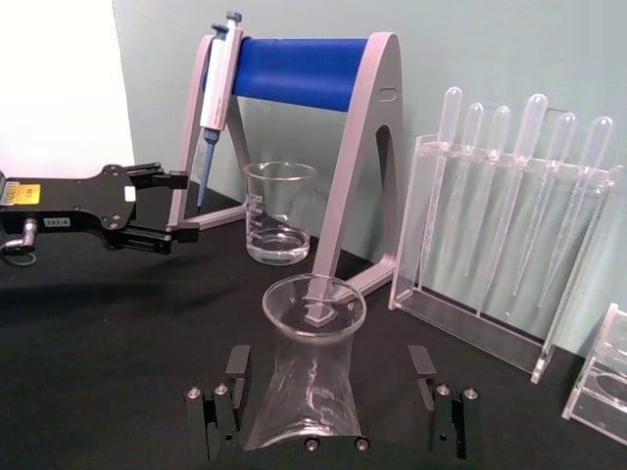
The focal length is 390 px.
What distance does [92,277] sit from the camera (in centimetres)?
44.7

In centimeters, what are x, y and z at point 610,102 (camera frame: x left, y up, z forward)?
(-23.8, 10.6, 30.4)

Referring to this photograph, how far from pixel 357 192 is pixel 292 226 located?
0.099 m

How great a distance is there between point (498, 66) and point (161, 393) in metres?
0.408

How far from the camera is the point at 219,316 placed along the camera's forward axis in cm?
39.4

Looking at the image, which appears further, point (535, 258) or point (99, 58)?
point (99, 58)

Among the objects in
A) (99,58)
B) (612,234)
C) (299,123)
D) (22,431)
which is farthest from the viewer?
(99,58)

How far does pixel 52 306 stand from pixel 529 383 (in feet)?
1.515

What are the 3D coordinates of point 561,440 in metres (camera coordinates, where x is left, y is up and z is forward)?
(-0.184, -0.151, 0.281)

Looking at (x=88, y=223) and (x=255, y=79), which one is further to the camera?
(x=255, y=79)

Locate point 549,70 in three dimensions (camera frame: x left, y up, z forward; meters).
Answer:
(-0.204, 0.142, 0.328)

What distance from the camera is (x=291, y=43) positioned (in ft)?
1.350

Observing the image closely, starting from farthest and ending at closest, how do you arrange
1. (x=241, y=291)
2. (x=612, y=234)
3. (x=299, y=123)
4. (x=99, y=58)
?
(x=99, y=58) > (x=299, y=123) > (x=241, y=291) > (x=612, y=234)

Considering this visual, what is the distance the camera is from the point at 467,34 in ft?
1.204

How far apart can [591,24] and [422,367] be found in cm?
31.9

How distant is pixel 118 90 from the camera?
95.6 cm

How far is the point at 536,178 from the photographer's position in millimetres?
356

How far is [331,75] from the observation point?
14.72 inches

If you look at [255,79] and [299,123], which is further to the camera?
[299,123]

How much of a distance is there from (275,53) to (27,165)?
782 mm

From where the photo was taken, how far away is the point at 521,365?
1.138 feet

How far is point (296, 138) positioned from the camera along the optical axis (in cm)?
57.7

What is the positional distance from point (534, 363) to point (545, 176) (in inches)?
6.74
